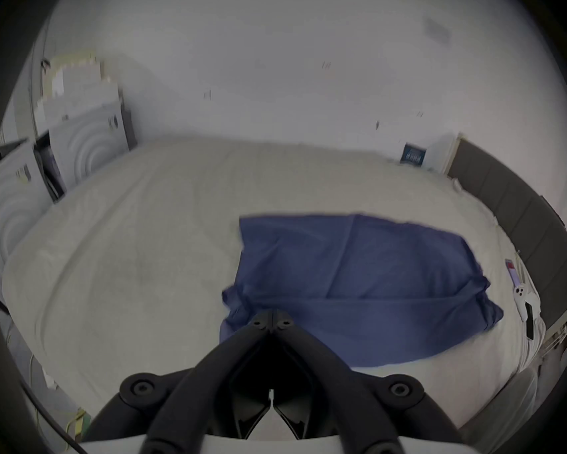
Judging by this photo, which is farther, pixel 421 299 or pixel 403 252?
pixel 403 252

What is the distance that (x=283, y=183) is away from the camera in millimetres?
549

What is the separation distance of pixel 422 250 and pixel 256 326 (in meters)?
0.444

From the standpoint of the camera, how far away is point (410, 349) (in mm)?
221

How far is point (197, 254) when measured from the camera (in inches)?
12.69

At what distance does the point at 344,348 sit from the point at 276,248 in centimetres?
20.5

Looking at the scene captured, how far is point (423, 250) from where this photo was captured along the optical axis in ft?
1.206

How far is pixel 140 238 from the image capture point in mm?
328

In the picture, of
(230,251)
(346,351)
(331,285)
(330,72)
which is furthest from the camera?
(330,72)

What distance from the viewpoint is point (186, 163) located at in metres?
0.624

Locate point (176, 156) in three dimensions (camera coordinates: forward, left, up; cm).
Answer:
(68.6, 45.7, 30.8)

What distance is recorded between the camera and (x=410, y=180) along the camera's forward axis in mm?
719

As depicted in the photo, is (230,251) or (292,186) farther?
(292,186)

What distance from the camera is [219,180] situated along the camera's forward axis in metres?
0.531

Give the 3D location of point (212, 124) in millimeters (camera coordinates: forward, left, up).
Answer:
(957, 411, 613)

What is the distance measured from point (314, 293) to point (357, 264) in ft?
0.381

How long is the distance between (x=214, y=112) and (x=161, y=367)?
1157 millimetres

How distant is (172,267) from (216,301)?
0.360 feet

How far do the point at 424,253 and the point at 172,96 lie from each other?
1.394 m

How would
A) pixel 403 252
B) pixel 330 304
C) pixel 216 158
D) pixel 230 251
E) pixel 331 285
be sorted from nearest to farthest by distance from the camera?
pixel 330 304 → pixel 331 285 → pixel 230 251 → pixel 403 252 → pixel 216 158

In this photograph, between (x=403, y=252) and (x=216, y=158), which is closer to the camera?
(x=403, y=252)

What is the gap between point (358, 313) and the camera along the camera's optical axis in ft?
0.890

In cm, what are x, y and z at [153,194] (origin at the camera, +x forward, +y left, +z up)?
(44.9, 36.8, 9.4)
